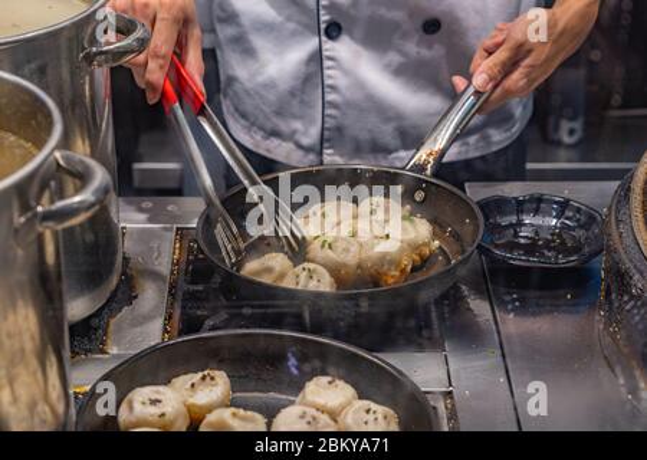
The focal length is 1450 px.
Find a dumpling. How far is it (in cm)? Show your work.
Pixel: (153, 410)
Edge pixels: (120, 408), (186, 410)
Apparent span = sqrt((186 - 120)^2 + (410 - 408)^2) = 66 px
Actual span ≈ 5.0 cm
Depth = focal length * actual span / apparent span = 1450 * 5.0 / 66 = 109.8 cm
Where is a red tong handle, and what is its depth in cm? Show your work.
Pixel: (189, 86)
Edge pixels: (173, 55), (200, 109)
Apparent span = sqrt((200 - 173)^2 + (109 - 55)^2) = 60 px
Actual span ≈ 6.0 cm
Depth = focal length * actual span / apparent span = 1450 * 6.0 / 60 = 145.0 cm
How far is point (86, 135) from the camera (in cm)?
121.3
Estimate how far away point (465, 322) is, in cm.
126.4
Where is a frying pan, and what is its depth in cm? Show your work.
Pixel: (263, 373)
Edge pixels: (99, 378), (421, 393)
Apparent span = sqrt((421 - 99)^2 + (393 - 378)^2) = 322 px
Actual span ≈ 25.9 cm
Depth = focal length * actual span / apparent span = 1450 * 25.9 / 322 = 116.6 cm
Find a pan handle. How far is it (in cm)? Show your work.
Pixel: (446, 131)
Edge pixels: (416, 171), (478, 91)
Apparent span = sqrt((478 - 416)^2 + (171 - 91)^2) = 101 px
Actual span ≈ 10.0 cm
Depth = focal length * actual span / apparent span = 1450 * 10.0 / 101 = 143.6 cm
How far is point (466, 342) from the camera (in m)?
1.240
